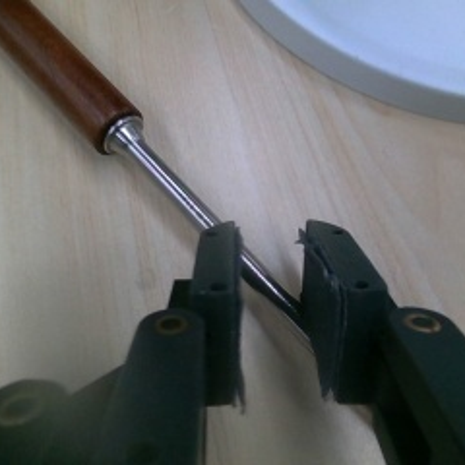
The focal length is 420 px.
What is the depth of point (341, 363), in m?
0.076
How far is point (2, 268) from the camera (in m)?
0.121
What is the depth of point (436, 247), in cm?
12.6
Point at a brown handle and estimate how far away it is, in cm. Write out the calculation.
Position in the image: (55, 64)
Edge pixels: (32, 77), (67, 41)
Apparent size = √((67 − 32)² + (77 − 41)²) = 50 px
Real size ≈ 1.6 cm
Depth = focal length × real size / apparent size = 420 × 1.6 / 50 = 13.4 cm
